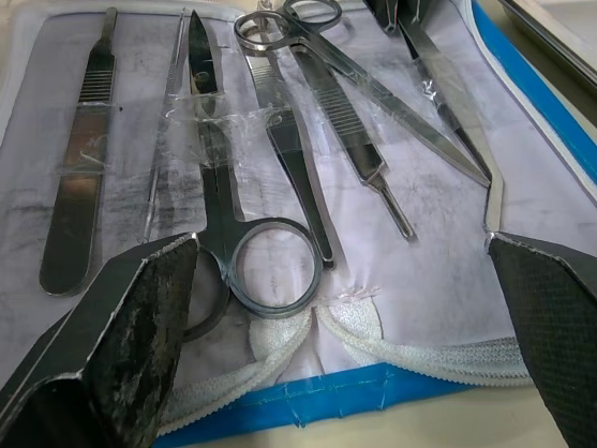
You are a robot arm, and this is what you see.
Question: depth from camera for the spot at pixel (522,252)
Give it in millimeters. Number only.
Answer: 84

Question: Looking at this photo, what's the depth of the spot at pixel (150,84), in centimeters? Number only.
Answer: 14.6

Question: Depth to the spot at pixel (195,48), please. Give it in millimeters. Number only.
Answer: 155

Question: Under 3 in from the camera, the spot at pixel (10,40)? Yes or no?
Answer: No.

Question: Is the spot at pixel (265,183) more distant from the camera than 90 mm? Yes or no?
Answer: Yes.

